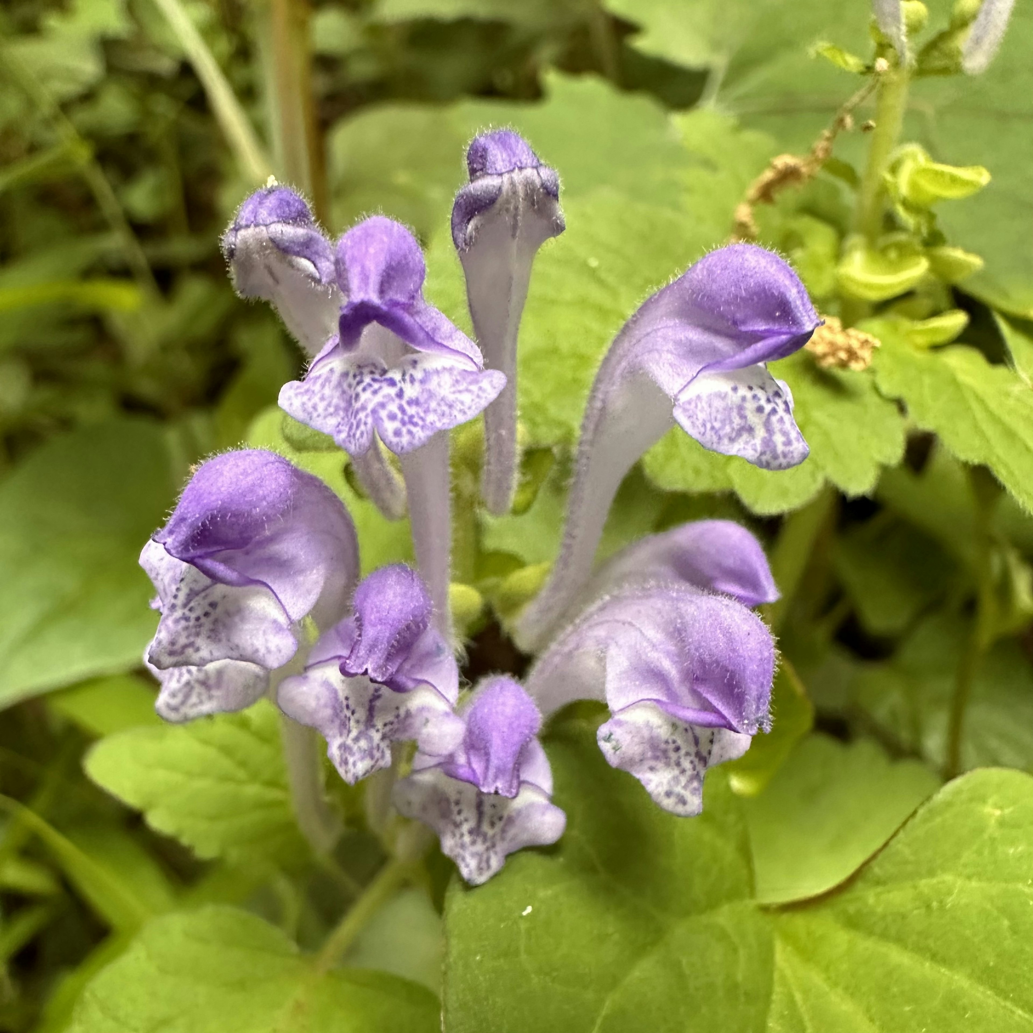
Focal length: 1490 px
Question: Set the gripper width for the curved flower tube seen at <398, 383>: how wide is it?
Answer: 1 cm

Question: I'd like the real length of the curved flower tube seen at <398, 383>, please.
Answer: 2 cm

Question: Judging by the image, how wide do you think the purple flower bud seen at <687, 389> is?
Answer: 1 cm

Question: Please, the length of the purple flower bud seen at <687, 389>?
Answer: 2 cm

